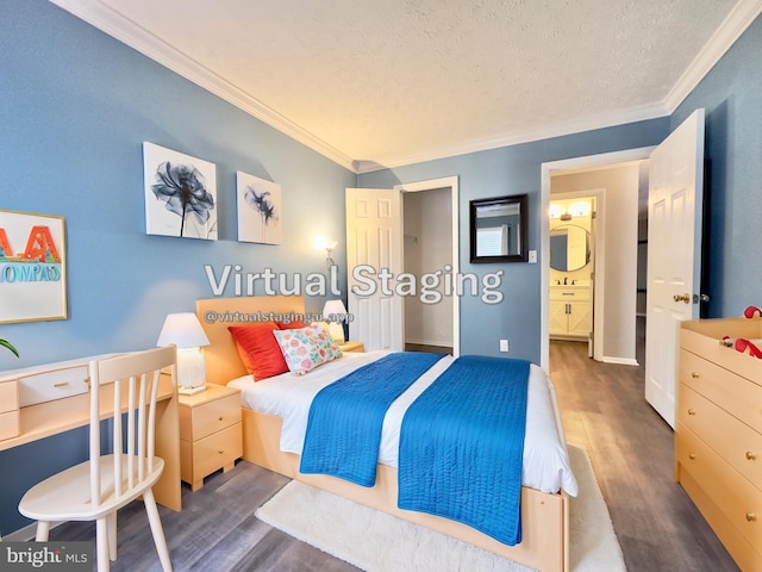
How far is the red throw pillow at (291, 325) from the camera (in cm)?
273.4
